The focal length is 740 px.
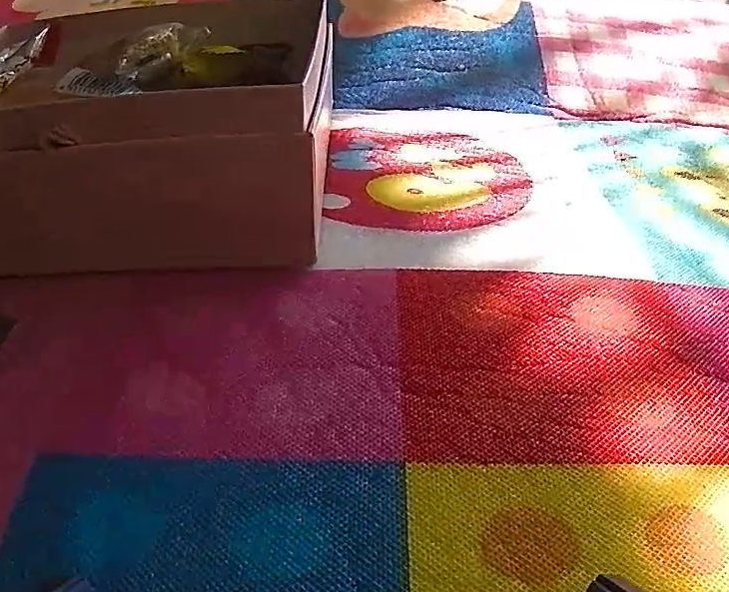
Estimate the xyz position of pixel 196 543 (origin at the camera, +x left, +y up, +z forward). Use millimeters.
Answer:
(40, -57, 165)

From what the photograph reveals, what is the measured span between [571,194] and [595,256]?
0.06m

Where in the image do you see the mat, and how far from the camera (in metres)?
(527, 370), 0.222 metres

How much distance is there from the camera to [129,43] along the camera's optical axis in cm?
32.9

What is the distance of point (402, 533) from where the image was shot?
168mm

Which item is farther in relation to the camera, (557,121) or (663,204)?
(557,121)

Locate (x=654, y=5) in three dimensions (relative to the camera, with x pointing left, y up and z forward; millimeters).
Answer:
(-214, 222, 498)

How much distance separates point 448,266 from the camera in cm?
27.5

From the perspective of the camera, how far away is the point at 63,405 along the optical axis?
8.11 inches

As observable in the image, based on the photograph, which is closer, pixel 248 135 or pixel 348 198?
pixel 248 135

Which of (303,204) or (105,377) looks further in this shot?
(303,204)

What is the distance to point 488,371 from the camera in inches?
8.74

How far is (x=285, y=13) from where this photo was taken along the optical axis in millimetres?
376

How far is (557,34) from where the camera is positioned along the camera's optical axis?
466mm

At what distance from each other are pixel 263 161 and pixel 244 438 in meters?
0.10

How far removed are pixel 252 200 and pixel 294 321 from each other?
4.6 centimetres

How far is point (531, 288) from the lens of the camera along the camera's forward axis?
0.862 ft

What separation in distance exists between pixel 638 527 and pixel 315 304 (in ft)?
0.42
